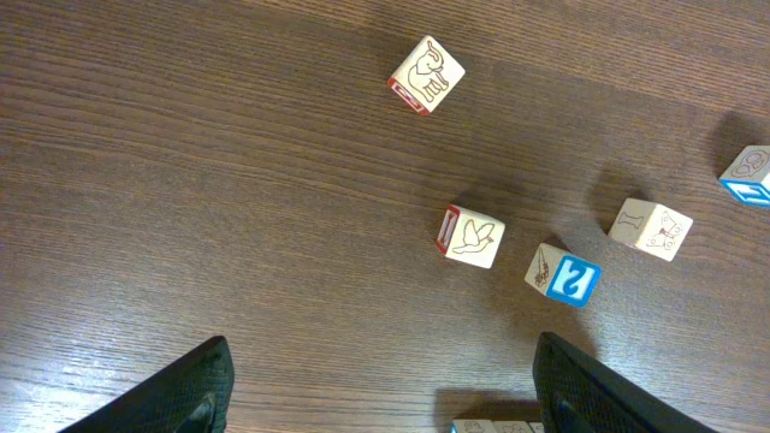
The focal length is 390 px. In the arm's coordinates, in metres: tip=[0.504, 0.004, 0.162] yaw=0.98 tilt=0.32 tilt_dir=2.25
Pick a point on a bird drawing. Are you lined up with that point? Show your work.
Bird drawing: at (477, 239)
Going straight down, the gripper lands at: (358, 230)
Offset right in the picture ≈ 0.070 m
Offset up in the picture ≈ -0.001 m
Picture right, in the arm's axes = (cos(yaw), sin(yaw)) = (cos(0.98), sin(0.98)) = (0.557, 0.830)
Picture up, in the arm's axes = (-sin(yaw), cos(yaw)) = (-0.830, 0.557)
Move = offset right × picture right + offset up × picture up = 0.070 × (0.557, 0.830) + (-0.001) × (-0.830, 0.557) = (0.040, 0.058) m
Target = tip + move = (0.504, 0.004) + (0.040, 0.058) = (0.544, 0.062) m
Distance to move = √(0.040² + 0.058²) = 0.070 m
Lined up (within 0.02 m)? 0.070 ≥ 0.02, so no
